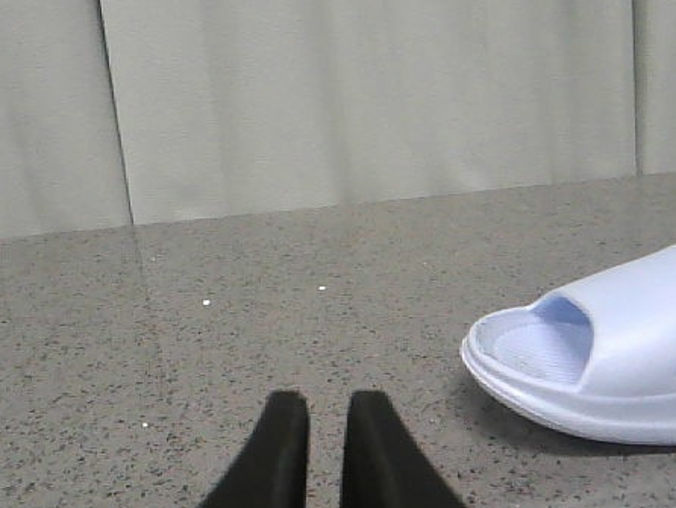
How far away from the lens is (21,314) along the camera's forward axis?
47.5 cm

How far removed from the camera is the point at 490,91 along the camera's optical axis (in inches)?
24.41

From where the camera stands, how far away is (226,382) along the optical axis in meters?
0.365

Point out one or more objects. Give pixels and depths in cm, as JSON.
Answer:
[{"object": "slipper", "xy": [660, 354], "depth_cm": 28.0}]

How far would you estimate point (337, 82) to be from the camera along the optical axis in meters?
0.629

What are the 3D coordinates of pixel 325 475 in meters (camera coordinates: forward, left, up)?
(0.288, 0.005, -0.084)

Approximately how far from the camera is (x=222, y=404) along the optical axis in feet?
1.133

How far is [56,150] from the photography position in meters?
0.617

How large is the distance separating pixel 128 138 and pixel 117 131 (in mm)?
11

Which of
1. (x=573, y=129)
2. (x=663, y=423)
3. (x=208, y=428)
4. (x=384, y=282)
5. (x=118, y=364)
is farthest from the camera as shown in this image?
(x=573, y=129)

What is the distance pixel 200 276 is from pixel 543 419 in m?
0.284

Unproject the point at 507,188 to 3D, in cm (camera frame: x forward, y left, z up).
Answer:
(64.6, -14.6, 5.6)

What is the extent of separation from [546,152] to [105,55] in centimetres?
37.7

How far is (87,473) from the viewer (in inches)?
11.97

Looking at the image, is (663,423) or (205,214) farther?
(205,214)

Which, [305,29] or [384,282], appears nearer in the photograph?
[384,282]

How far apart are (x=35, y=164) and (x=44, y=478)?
38.0cm

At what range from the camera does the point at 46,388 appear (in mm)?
377
